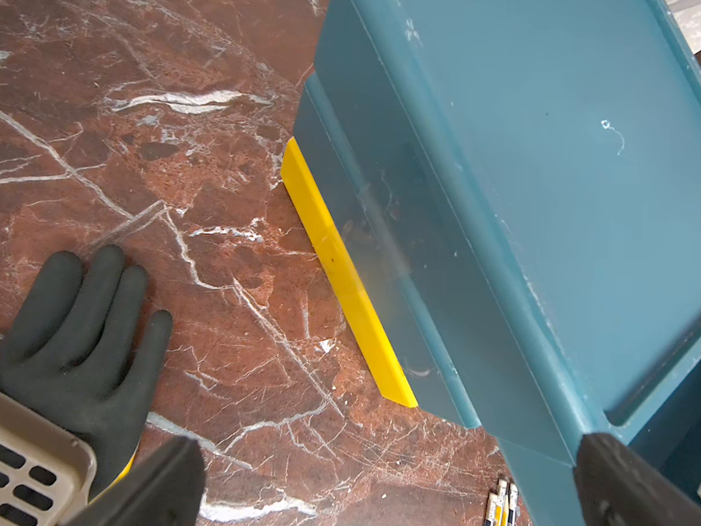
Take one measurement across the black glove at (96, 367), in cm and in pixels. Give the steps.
True size ≈ 9.7 cm
Edge pixels: (13, 322), (152, 398)
Apparent size = sqrt((152 - 13)^2 + (398 - 322)^2) = 158 px
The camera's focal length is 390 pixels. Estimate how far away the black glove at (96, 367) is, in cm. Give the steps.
Distance = focal length * true size / apparent size = 390 * 9.7 / 158 = 23.9 cm
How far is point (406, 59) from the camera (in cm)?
14.8
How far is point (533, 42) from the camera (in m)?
0.181
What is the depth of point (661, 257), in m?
0.181
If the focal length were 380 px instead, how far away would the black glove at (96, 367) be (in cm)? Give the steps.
Distance = focal length * true size / apparent size = 380 * 9.7 / 158 = 23.3 cm
